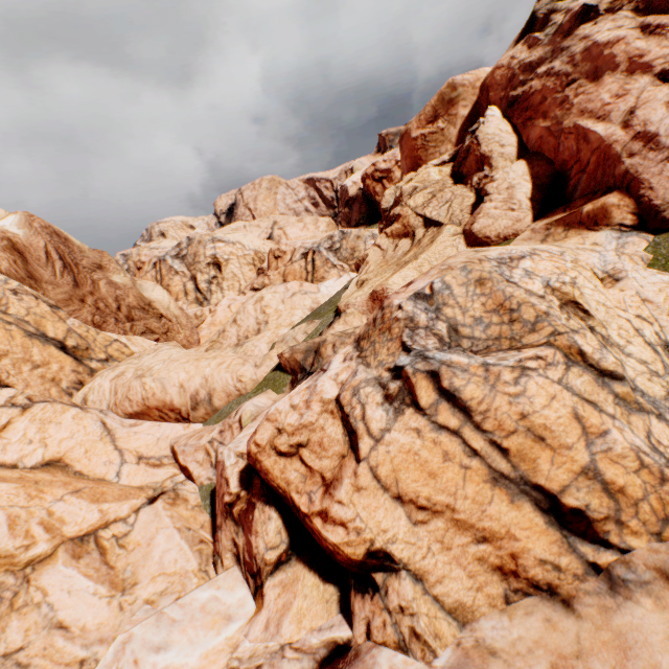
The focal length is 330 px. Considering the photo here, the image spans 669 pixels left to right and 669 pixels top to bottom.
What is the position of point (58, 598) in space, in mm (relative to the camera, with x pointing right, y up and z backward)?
(-4756, -4540, -5754)

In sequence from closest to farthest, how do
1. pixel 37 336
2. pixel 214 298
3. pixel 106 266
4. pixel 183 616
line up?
pixel 183 616 → pixel 37 336 → pixel 106 266 → pixel 214 298

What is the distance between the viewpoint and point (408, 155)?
1368cm

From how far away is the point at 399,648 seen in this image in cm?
376

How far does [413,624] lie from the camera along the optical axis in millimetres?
3746

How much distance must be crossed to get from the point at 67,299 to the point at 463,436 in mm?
20646

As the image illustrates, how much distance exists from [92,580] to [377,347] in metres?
6.72

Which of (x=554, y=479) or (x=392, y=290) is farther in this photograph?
(x=392, y=290)

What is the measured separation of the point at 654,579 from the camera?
135 inches

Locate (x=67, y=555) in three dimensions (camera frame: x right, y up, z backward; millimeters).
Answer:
(-5199, -4304, -6512)

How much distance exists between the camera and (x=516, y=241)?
8281 millimetres

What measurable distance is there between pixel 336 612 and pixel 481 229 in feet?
28.2

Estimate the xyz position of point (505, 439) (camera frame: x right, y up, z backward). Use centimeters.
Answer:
(206, -126, -402)

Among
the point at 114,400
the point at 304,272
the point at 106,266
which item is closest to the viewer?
the point at 114,400

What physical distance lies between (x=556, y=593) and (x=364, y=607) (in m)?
2.26

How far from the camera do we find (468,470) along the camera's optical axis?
4078 mm

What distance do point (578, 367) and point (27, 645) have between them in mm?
9156

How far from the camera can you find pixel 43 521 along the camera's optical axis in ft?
22.4

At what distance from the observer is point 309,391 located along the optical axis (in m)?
5.24

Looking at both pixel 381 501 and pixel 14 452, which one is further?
pixel 14 452

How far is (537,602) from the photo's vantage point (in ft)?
12.6

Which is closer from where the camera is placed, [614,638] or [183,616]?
[614,638]

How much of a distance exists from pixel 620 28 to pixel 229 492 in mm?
12925
